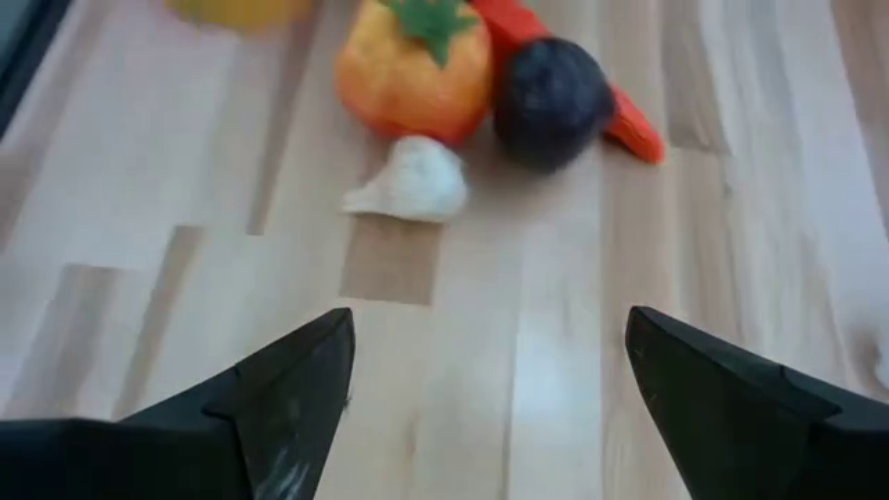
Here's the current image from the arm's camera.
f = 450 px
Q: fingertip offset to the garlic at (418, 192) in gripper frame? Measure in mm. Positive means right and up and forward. (-25, 9, 107)
